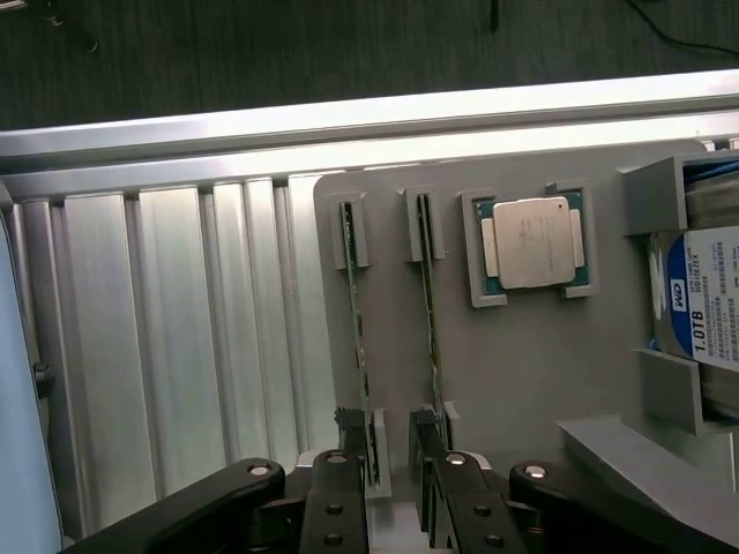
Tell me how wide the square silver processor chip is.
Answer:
I'd estimate 1.5 in.
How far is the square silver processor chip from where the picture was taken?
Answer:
I'd estimate 8.7 in.
